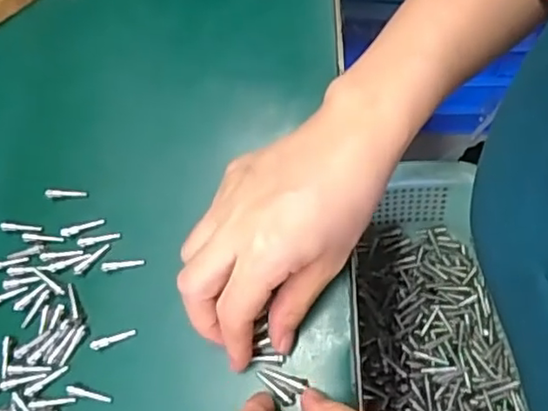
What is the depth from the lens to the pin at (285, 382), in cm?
32.9
